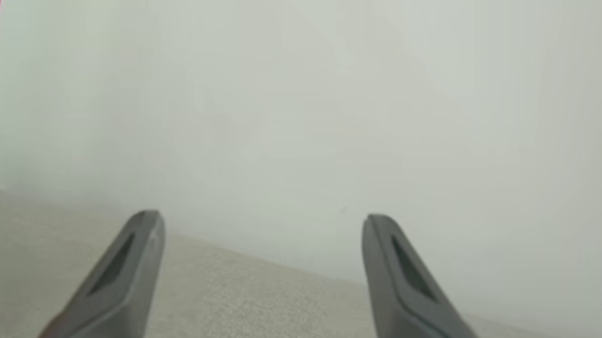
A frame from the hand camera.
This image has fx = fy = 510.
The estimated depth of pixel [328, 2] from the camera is 53.9 cm.
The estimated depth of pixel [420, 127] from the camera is 55.7 cm.
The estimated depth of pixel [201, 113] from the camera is 61.0 cm.
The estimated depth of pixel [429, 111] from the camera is 54.9 cm.
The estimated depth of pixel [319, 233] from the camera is 62.3 cm.
